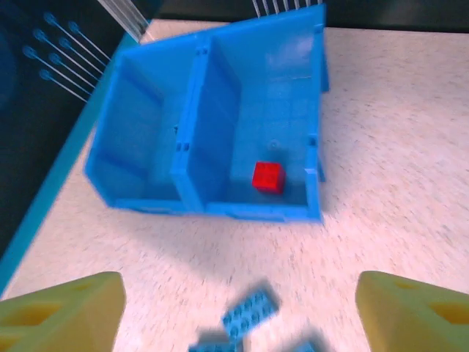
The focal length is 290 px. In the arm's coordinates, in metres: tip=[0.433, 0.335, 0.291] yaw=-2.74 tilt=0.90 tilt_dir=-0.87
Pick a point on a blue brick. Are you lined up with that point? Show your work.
Blue brick: at (258, 307)
Spot straight below the gripper: (322, 291)
Gap right in the picture ≈ -0.073 m
Gap up in the picture ≈ -0.017 m
Picture right, in the arm's axes = (cos(yaw), sin(yaw)) = (cos(-2.74), sin(-2.74)) = (-0.920, -0.391)
Picture up, in the arm's axes = (-sin(yaw), cos(yaw)) = (0.391, -0.920)
Move = gap right · picture right + gap up · picture up = -0.073 · (-0.920, -0.391) + (-0.017) · (0.391, -0.920) = (0.061, 0.044) m
New position = tip + move = (0.433, 0.335) + (0.061, 0.044) = (0.494, 0.379) m
Distance to move = √(0.061² + 0.044²) = 0.075 m
Lined up (within 0.02 m)? 0.075 ≥ 0.02, so no
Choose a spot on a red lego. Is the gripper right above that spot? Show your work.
Red lego: at (269, 174)
Spot straight below the gripper: (322, 291)
Gap right in the picture ≈ -0.044 m
Gap up in the picture ≈ 0.137 m
Picture right, in the arm's axes = (cos(yaw), sin(yaw)) = (cos(-2.74), sin(-2.74)) = (-0.920, -0.391)
Picture up, in the arm's axes = (-sin(yaw), cos(yaw)) = (0.391, -0.920)
Move = gap right · picture right + gap up · picture up = -0.044 · (-0.920, -0.391) + 0.137 · (0.391, -0.920) = (0.094, -0.109) m
New position = tip + move = (0.433, 0.335) + (0.094, -0.109) = (0.527, 0.226) m
Distance to move = √(0.094² + (-0.109)²) = 0.144 m
Lined up (within 0.02 m)? 0.144 ≥ 0.02, so no
